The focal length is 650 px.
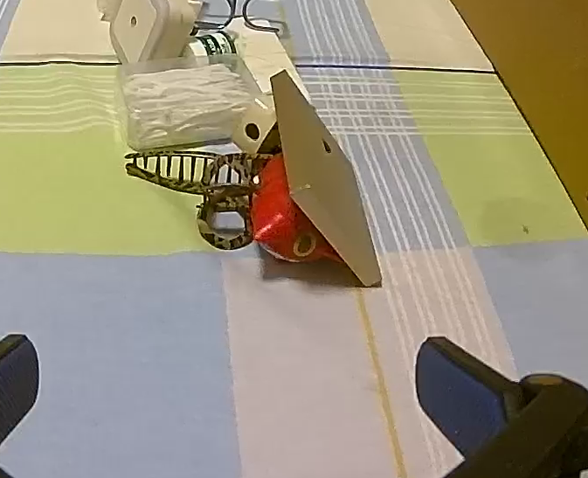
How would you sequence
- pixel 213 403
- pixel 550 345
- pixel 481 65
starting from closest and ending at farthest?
1. pixel 213 403
2. pixel 550 345
3. pixel 481 65

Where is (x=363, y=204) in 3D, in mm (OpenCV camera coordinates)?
(41, -20, 384)

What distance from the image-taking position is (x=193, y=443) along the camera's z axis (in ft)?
0.90

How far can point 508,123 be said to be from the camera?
1.504 feet

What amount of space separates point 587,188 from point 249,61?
243 mm

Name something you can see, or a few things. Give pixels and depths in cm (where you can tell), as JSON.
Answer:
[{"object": "white square-lidded tub", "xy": [146, 22], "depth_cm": 40.1}, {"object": "wire rack", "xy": [241, 10]}, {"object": "table", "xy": [88, 311], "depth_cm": 30.7}, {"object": "green label", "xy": [216, 47], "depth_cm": 42.5}]

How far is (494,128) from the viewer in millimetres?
452

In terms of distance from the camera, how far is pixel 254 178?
36.4cm

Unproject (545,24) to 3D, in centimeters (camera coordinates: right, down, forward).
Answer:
(18.0, -14.6, 41.9)

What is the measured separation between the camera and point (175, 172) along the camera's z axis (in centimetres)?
37.3

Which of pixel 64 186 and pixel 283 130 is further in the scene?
pixel 64 186

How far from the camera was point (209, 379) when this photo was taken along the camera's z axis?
29.6 centimetres

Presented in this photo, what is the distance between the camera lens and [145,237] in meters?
0.34

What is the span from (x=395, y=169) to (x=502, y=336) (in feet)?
0.42

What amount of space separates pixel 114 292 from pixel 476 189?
23.2 centimetres

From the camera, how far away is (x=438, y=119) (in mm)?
448

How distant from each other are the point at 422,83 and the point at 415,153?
0.08 metres

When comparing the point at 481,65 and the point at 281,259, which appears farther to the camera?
the point at 481,65
